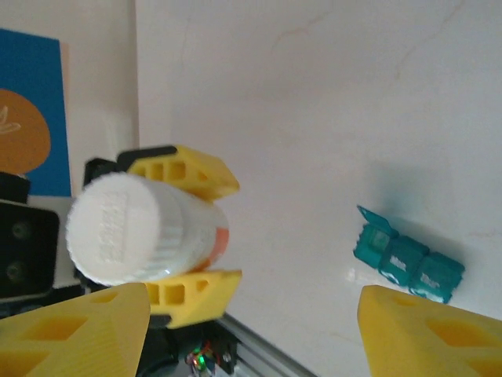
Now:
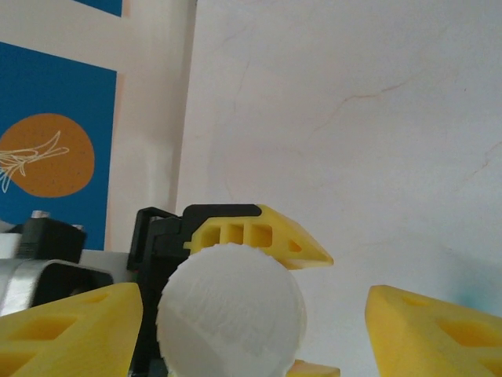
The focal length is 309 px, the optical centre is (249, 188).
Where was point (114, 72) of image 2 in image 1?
[56, 41]
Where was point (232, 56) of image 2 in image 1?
[174, 11]
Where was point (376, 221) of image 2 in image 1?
[315, 147]
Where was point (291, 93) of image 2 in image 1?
[231, 39]
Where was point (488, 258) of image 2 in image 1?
[404, 160]
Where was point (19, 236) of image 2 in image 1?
moved
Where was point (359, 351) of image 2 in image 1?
[312, 267]
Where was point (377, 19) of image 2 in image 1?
out of view
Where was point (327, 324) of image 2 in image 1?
[284, 251]
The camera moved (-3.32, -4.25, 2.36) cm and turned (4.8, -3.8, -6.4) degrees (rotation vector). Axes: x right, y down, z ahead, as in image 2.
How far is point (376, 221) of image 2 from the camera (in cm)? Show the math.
Match in image 1: (315, 147)
Lens distortion: small
With the camera's turn undone = (315, 147) rotated by (-4.8, 3.8, 6.4) degrees = (339, 181)
Shift in y = 181 − 221 = -40 px
Pixels from centre = 181 − 188 = -7 px
Depth = (focal length × move down − pixels from centre × move ahead) / shift = (309 × (-4.25) − (-7) × 2.36) / (-40) = (-1313.25 − (-16.52)) / (-40) = -1296.73 / (-40) = 32.4 cm
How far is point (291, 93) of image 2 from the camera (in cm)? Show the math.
Match in image 1: (231, 39)
Lens distortion: small
With the camera's turn undone = (231, 39) rotated by (-4.8, 3.8, 6.4) degrees = (266, 70)
Shift in x = 266 − 291 = -25 px
Pixels from centre = 266 − 249 = 17 px
Depth = (focal length × move right − pixels from centre × move ahead) / shift = (309 × (-3.32) − 17 × 2.36) / (-25) = (-1025.88 − 40.12) / (-25) = -1066 / (-25) = 42.6 cm
